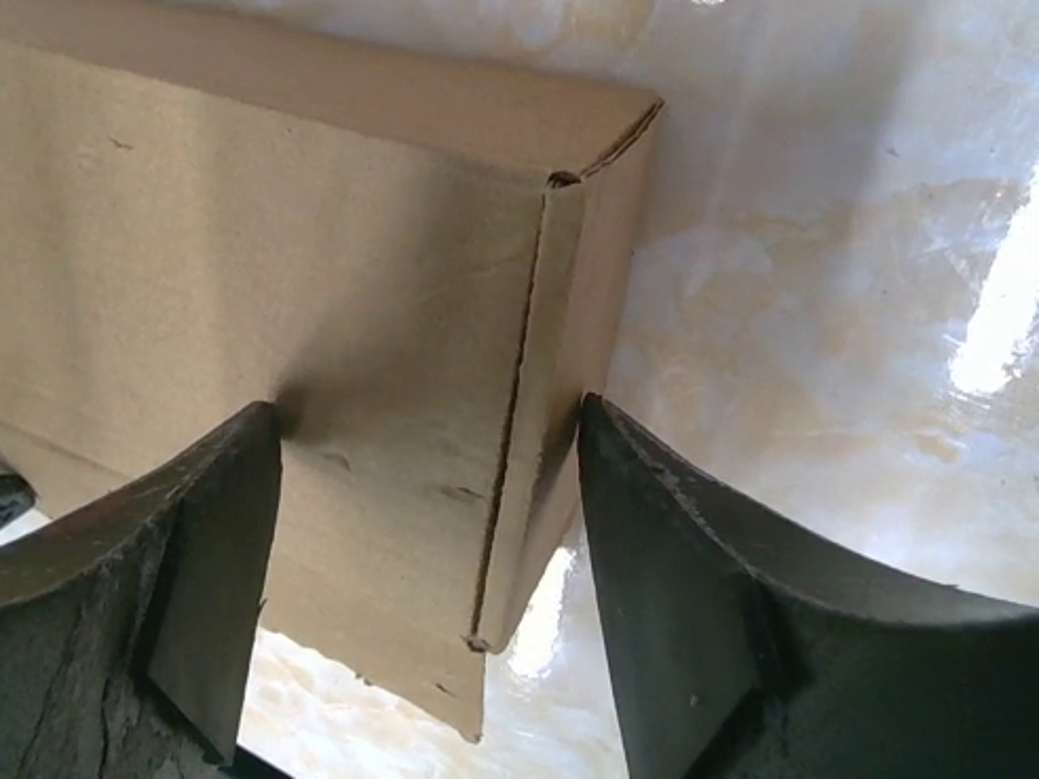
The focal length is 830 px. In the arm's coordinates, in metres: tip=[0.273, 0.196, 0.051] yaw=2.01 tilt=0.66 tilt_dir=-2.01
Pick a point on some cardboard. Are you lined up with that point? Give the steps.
Cardboard: at (110, 218)
Spot straight below the gripper: (431, 416)
Gap right in the image ≈ -0.057 m
Gap up in the image ≈ 0.032 m
Image right, in the arm's axes = (cos(yaw), sin(yaw)) = (cos(2.01), sin(2.01)) = (-0.425, 0.905)
Image up, in the arm's axes = (-sin(yaw), cos(yaw)) = (-0.905, -0.425)
Move = gap right × image right + gap up × image up = -0.057 × (-0.425, 0.905) + 0.032 × (-0.905, -0.425) = (-0.005, -0.065) m
Goal = tip + move = (0.273, 0.196) + (-0.005, -0.065) = (0.268, 0.131) m
Distance to move = √((-0.005)² + (-0.065)²) = 0.065 m
Lined up (within 0.02 m)? 0.065 ≥ 0.02, so no
